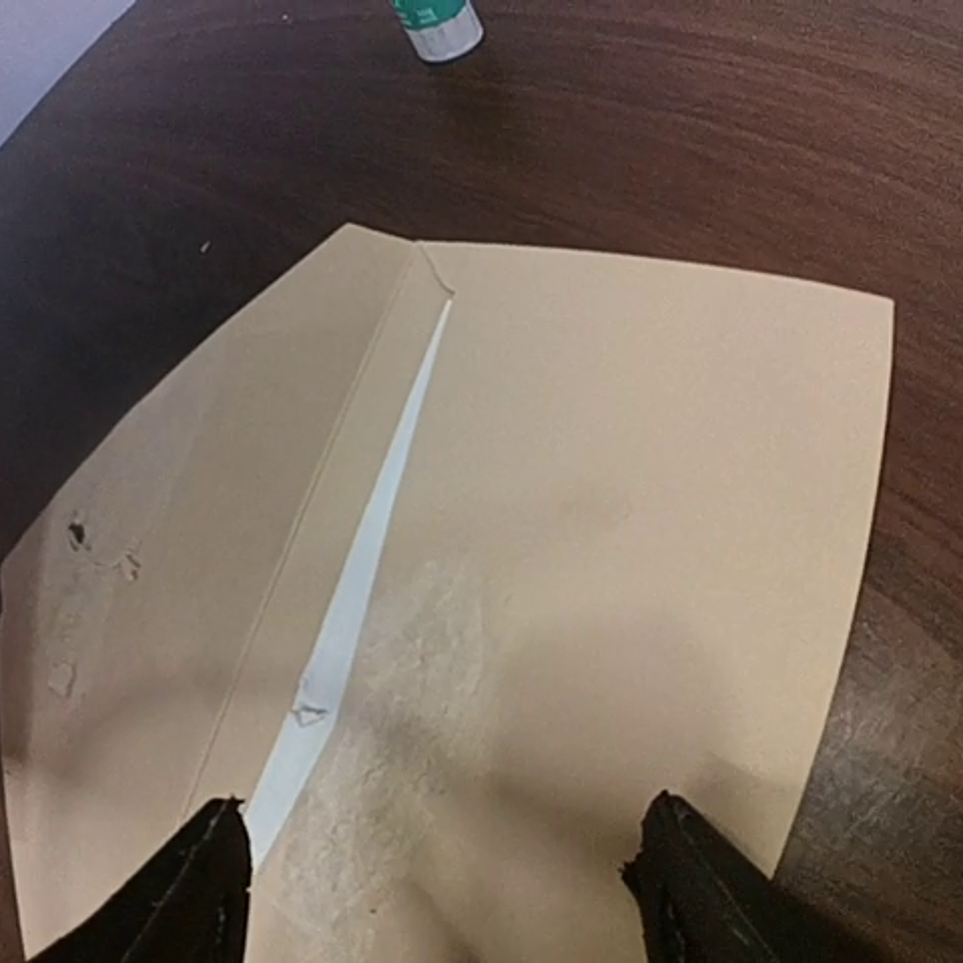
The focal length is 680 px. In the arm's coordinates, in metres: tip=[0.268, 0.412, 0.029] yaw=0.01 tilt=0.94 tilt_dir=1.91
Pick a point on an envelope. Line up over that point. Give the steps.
Envelope: at (470, 556)
Where the gripper would land: (479, 834)
Gap right in the picture ≈ 0.000 m
Gap up in the picture ≈ 0.050 m
Picture right, in the arm's axes = (cos(yaw), sin(yaw)) = (cos(0.01), sin(0.01)) = (1.000, 0.010)
Picture up, in the arm's axes = (-sin(yaw), cos(yaw)) = (-0.010, 1.000)
Move = gap right × picture right + gap up × picture up = 0.000 × (1.000, 0.010) + 0.050 × (-0.010, 1.000) = (-0.001, 0.050) m
Target = tip + move = (0.268, 0.412) + (-0.001, 0.050) = (0.267, 0.462) m
Distance to move = √((-0.001)² + 0.050²) = 0.050 m
Lined up before the move (within 0.02 m)? 0.050 ≥ 0.02, so no
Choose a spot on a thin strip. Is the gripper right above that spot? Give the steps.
Thin strip: at (309, 723)
Where the gripper would land: (479, 834)
Gap right in the picture ≈ -0.034 m
Gap up in the picture ≈ 0.020 m
Picture right, in the arm's axes = (cos(yaw), sin(yaw)) = (cos(0.01), sin(0.01)) = (1.000, 0.010)
Picture up, in the arm's axes = (-sin(yaw), cos(yaw)) = (-0.010, 1.000)
Move = gap right × picture right + gap up × picture up = -0.034 × (1.000, 0.010) + 0.020 × (-0.010, 1.000) = (-0.034, 0.020) m
Target = tip + move = (0.268, 0.412) + (-0.034, 0.020) = (0.234, 0.432) m
Distance to move = √((-0.034)² + 0.020²) = 0.039 m
Lined up (within 0.02 m)? 0.039 ≥ 0.02, so no
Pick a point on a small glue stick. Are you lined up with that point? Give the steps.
Small glue stick: at (444, 29)
Where the gripper would land: (479, 834)
Gap right in the picture ≈ 0.005 m, ignoring height (the point only appears left of the landing spot because of the viewpoint)
Gap up in the picture ≈ 0.216 m
Picture right, in the arm's axes = (cos(yaw), sin(yaw)) = (cos(0.01), sin(0.01)) = (1.000, 0.010)
Picture up, in the arm's axes = (-sin(yaw), cos(yaw)) = (-0.010, 1.000)
Move = gap right × picture right + gap up × picture up = 0.005 × (1.000, 0.010) + 0.216 × (-0.010, 1.000) = (0.003, 0.216) m
Target = tip + move = (0.268, 0.412) + (0.003, 0.216) = (0.271, 0.628) m
Distance to move = √(0.003² + 0.216²) = 0.216 m
Lined up (within 0.02 m)? 0.216 ≥ 0.02, so no
